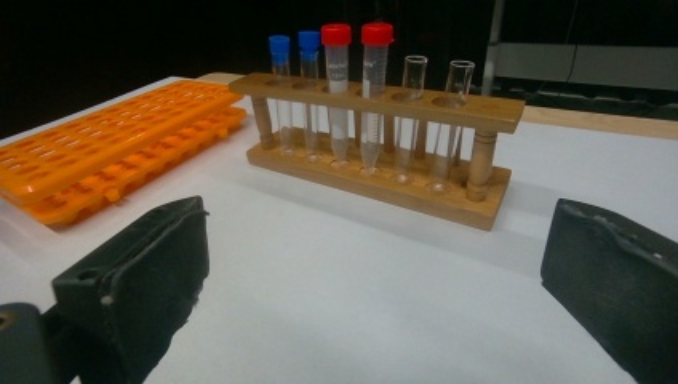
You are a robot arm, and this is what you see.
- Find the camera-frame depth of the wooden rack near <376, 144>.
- approximately 28.2 centimetres
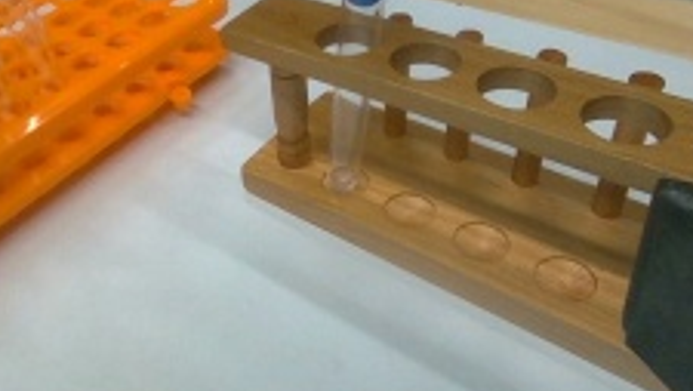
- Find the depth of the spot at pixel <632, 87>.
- approximately 20.9 centimetres
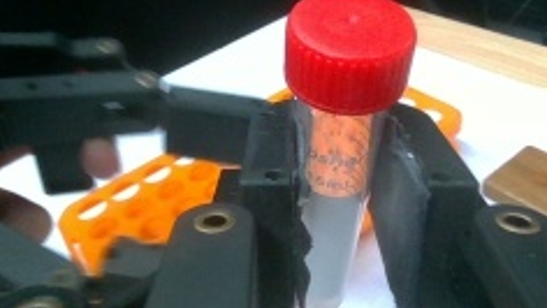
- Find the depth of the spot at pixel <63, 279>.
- approximately 10.9 centimetres
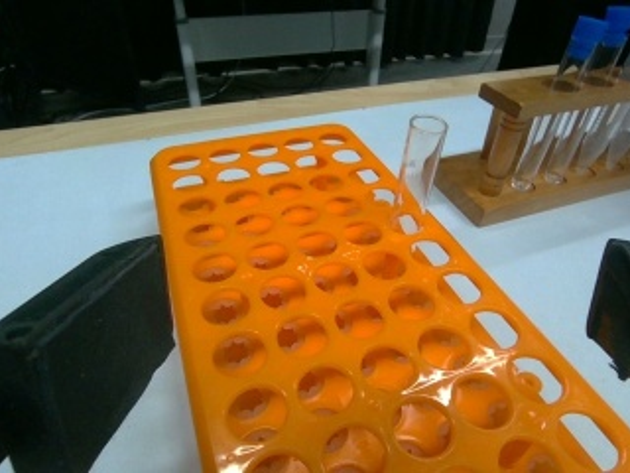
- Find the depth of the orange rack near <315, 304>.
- approximately 16.4 centimetres
